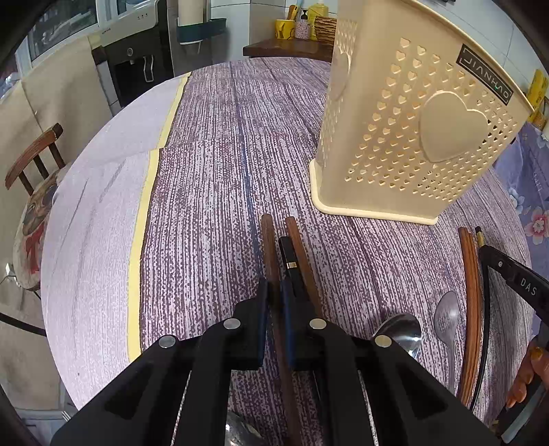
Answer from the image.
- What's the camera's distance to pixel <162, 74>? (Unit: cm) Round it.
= 46
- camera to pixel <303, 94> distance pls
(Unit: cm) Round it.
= 27
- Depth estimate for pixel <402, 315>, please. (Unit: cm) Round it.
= 10
